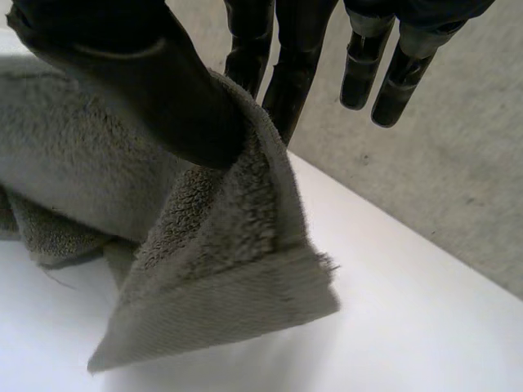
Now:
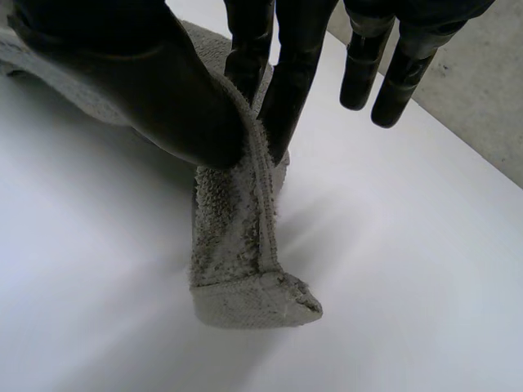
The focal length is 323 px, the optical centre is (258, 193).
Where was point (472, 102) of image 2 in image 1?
[395, 184]
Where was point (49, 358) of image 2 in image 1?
out of view
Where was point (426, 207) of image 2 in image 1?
[374, 294]
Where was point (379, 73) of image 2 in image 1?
[310, 165]
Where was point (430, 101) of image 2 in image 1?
[359, 187]
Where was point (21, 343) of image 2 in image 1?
out of view
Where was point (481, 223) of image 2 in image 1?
[428, 301]
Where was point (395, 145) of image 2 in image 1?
[334, 233]
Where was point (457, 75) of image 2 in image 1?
[377, 162]
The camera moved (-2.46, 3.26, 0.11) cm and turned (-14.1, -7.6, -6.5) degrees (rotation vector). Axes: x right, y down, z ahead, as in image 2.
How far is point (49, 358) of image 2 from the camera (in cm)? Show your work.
In image 1: out of view, so can't triangulate
Depth ~ 21.7 cm
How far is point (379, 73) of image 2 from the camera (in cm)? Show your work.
In image 1: (310, 165)
Lens distortion: small
Without the rotation = (310, 165) rotated by (14.1, 7.6, 6.5) degrees = (367, 89)
Shift in y = 89 - 73 = 16 px
Pixels from centre = 89 - 193 = -104 px
Depth = (focal length * move down - pixels from centre * move ahead) / shift = (323 * 3.26 - (-104) * 0.11) / 16 = (1052.98 - (-11.44)) / 16 = 1064.42 / 16 = 66.5 cm
